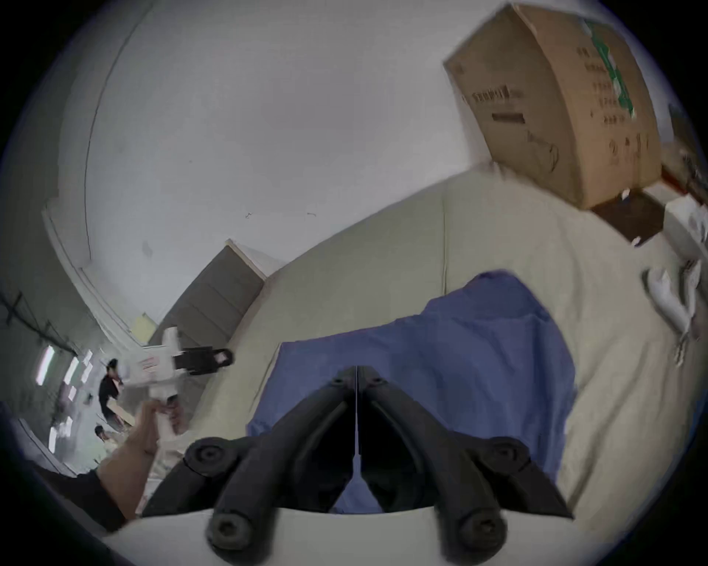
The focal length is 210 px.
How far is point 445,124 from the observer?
670mm

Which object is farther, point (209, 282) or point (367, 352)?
point (209, 282)

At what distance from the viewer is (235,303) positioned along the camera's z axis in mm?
1106

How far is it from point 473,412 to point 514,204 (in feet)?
1.712

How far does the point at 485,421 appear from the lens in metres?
0.189

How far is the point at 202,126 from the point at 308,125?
2.136ft

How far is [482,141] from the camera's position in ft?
2.216

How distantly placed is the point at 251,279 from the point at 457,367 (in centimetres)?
129.9

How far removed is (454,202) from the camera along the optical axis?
24.32 inches

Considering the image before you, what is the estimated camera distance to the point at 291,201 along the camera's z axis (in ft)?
3.337

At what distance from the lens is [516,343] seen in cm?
23.2

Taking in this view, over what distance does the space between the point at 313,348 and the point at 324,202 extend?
29.89 inches

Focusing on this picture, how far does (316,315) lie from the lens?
0.615m

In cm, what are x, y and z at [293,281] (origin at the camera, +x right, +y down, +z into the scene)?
(-28.6, -0.9, 96.6)

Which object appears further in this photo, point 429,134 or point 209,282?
point 209,282

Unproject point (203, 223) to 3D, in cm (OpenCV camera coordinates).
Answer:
(-103.2, -41.2, 115.7)

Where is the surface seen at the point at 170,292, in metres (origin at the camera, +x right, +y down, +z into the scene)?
(-2.069, 0.108, 1.773)

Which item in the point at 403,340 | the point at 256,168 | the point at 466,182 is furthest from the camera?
the point at 256,168

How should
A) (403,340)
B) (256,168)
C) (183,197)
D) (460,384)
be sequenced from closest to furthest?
(460,384) < (403,340) < (256,168) < (183,197)

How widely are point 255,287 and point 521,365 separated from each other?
1.372 meters

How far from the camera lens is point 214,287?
102.2cm

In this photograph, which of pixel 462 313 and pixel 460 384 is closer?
pixel 460 384

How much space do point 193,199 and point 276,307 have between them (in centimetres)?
99.0
